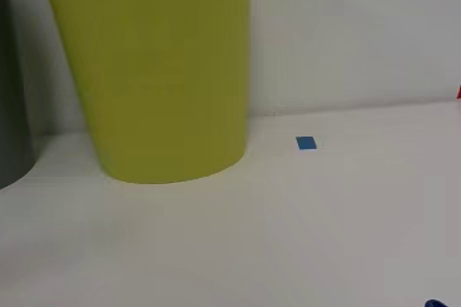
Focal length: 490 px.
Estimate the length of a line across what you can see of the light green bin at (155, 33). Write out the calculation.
Physical size ≈ 16.7 cm
Edges: (64, 45), (248, 45)
Apparent size = 248 − 64 = 184 px
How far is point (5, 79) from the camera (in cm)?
46.4
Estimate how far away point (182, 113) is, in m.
0.437
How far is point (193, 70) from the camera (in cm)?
42.4
